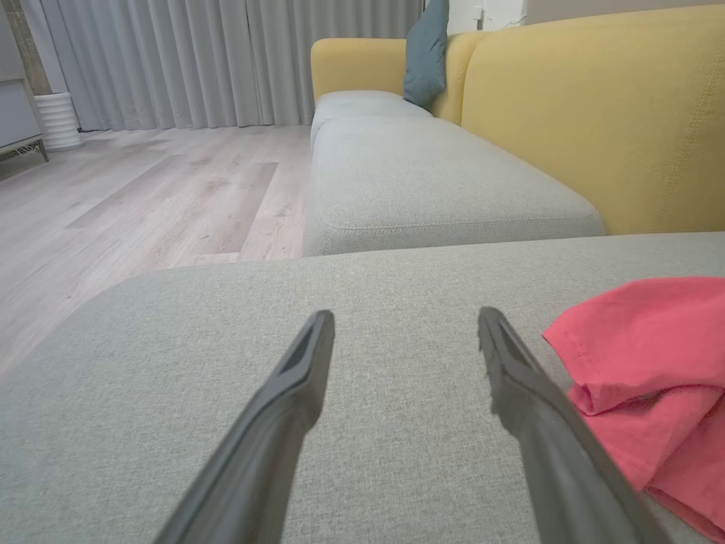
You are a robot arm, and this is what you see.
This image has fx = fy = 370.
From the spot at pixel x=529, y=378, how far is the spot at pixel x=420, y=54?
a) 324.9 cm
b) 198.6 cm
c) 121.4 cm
b) 198.6 cm
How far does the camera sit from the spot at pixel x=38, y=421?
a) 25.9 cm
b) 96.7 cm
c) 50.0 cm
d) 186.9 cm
a) 25.9 cm
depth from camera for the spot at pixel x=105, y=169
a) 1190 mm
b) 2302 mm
b) 2302 mm
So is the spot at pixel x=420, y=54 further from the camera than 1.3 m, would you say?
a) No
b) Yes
b) Yes
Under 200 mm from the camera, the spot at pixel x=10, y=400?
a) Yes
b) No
b) No
